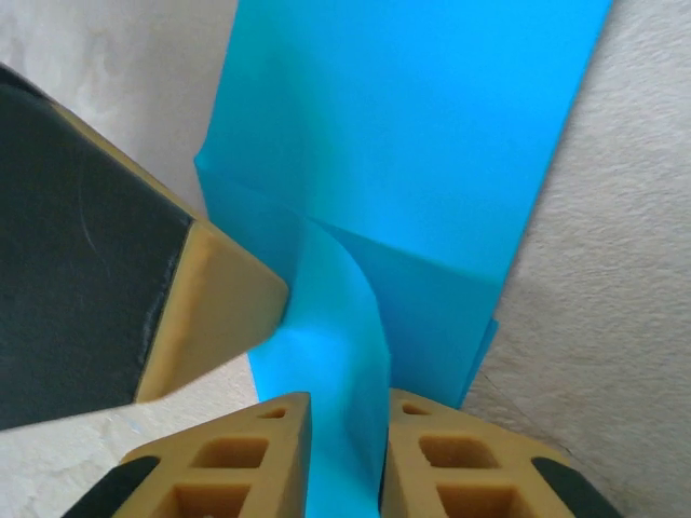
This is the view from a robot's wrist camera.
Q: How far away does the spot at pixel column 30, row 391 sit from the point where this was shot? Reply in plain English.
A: From where the picture was taken, the spot at pixel column 30, row 391 is about 2.7 in away.
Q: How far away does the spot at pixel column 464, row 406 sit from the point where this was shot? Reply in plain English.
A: From where the picture was taken, the spot at pixel column 464, row 406 is about 3.4 in away.
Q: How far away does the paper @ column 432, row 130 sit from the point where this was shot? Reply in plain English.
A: From where the picture was taken, the paper @ column 432, row 130 is about 3.5 in away.
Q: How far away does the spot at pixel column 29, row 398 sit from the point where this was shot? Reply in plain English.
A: From where the picture was taken, the spot at pixel column 29, row 398 is about 2.7 in away.
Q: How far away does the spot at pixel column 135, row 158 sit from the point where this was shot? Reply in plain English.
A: From where the picture was taken, the spot at pixel column 135, row 158 is about 6.0 in away.
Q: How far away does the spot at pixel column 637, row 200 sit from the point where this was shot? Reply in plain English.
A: From where the picture was taken, the spot at pixel column 637, row 200 is about 2.7 in away.
